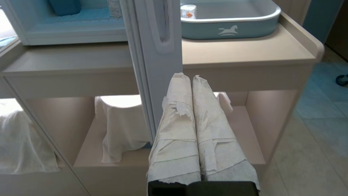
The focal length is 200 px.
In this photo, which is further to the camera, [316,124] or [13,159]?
[316,124]

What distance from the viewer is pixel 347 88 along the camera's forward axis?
167.4 centimetres

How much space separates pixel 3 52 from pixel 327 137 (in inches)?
68.85

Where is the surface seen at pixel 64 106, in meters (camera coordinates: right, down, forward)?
(-0.441, 0.035, 0.816)

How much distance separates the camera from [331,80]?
1.745m

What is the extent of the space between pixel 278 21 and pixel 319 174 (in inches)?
40.16

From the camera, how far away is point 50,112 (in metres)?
0.729

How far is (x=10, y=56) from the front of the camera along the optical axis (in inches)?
22.33

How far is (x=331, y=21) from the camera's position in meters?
1.769

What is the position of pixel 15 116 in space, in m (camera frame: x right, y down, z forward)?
(-0.643, 0.074, 0.822)

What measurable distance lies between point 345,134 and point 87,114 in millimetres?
1645

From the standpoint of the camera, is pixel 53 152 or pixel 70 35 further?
pixel 53 152

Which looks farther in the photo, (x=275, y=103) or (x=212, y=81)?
(x=275, y=103)

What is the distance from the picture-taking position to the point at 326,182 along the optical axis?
116.2cm

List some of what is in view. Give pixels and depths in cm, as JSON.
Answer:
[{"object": "cup", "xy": [188, 11], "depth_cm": 62.5}]

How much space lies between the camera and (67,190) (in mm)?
1001

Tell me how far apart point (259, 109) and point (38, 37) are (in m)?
0.855

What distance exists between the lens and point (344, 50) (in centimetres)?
198.2
